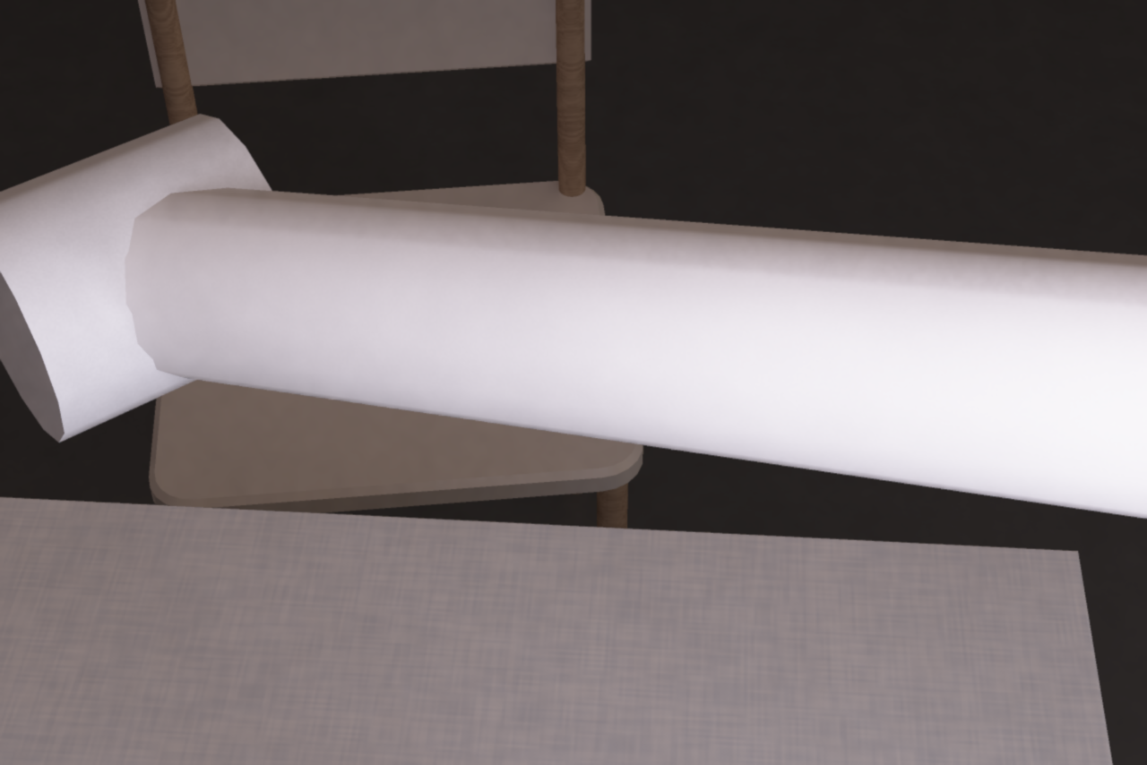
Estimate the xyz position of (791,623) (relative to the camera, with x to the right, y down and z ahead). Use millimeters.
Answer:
(128, 141, 1059)

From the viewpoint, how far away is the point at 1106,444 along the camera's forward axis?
36.0 centimetres

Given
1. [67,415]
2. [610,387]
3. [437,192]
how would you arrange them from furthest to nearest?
[437,192] > [67,415] > [610,387]

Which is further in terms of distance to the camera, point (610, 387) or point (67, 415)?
point (67, 415)

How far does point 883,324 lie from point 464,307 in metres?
0.106

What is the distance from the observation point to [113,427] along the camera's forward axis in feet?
7.456

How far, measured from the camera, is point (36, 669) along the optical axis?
1039 millimetres

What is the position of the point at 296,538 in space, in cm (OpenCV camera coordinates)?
(-17.0, 9.6, 110.8)

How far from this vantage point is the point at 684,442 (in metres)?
0.422

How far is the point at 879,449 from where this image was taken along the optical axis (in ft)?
1.279

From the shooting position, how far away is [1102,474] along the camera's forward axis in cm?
36.4

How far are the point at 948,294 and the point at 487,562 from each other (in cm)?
73.7

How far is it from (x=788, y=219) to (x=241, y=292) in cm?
212.8

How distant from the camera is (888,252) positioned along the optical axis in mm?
395

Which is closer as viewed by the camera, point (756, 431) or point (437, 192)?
point (756, 431)

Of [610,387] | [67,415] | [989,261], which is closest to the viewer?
[989,261]

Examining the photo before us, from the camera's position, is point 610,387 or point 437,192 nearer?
point 610,387

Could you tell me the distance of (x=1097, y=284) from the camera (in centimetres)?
36.8

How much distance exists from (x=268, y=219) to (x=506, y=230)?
2.88 inches

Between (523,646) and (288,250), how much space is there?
61.3 centimetres

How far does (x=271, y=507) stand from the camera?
1.579m

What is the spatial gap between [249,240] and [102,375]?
0.061 metres

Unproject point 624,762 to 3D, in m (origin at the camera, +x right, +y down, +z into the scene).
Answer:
(0.028, 0.209, 0.991)
